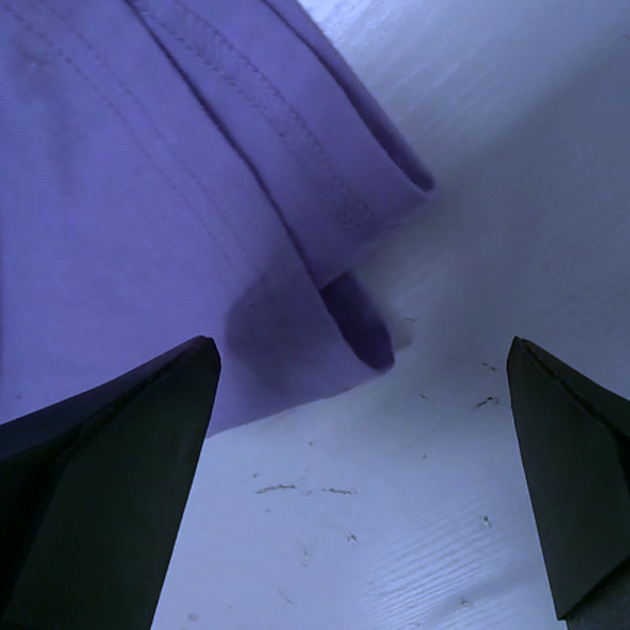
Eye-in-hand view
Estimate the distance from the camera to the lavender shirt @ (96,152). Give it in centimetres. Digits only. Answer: 14.4
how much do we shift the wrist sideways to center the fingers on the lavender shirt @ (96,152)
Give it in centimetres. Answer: left by 6.8
